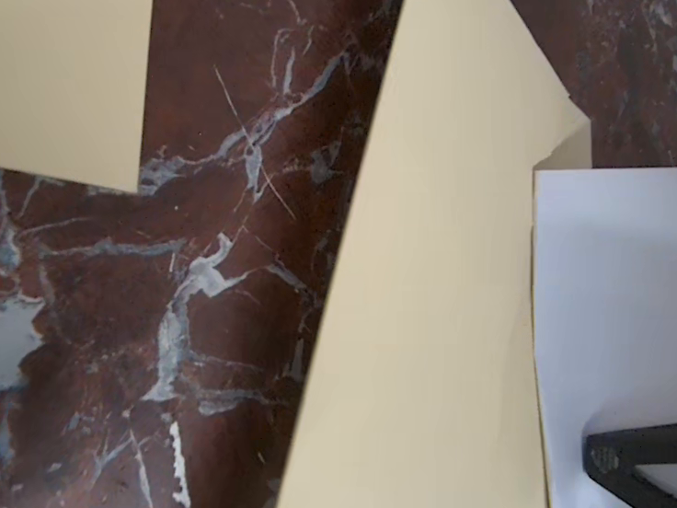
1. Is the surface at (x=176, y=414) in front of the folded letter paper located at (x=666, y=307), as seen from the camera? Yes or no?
Yes
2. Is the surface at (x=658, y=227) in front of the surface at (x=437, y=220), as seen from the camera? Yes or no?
No
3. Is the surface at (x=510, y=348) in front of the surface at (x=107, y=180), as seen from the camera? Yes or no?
No
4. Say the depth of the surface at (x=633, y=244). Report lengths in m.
Estimated at 0.243 m.
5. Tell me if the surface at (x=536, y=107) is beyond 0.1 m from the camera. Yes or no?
Yes
